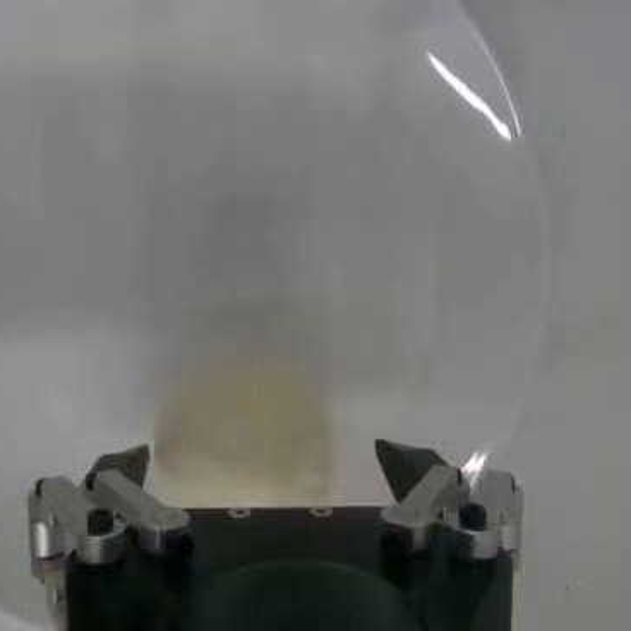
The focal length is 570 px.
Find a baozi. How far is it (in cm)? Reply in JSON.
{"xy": [240, 420], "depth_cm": 25.7}
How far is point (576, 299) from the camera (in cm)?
30.4
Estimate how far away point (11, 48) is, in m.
0.217
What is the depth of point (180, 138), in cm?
24.1
